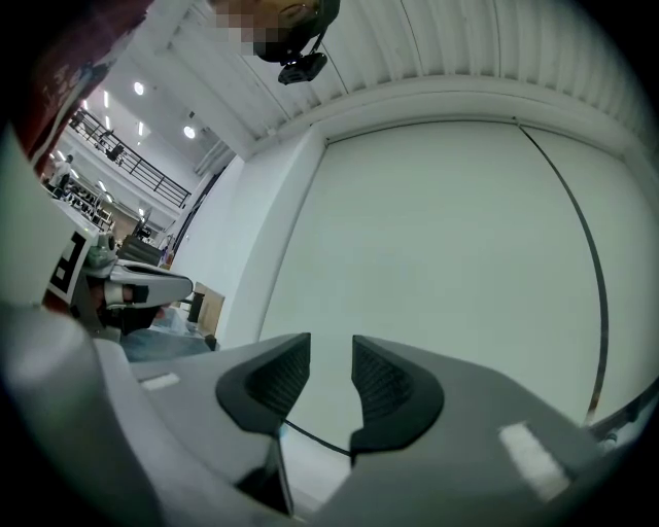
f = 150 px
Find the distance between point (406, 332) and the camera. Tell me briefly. Maybe 50.3 centimetres.
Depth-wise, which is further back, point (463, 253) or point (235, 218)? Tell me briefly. The more distant is point (235, 218).
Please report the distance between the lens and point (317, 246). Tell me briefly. Point (317, 246) sits about 84.8 centimetres away.
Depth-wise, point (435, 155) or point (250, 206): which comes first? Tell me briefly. It looks like point (435, 155) is nearer.
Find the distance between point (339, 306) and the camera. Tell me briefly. Point (339, 306) sits about 65.8 centimetres away.
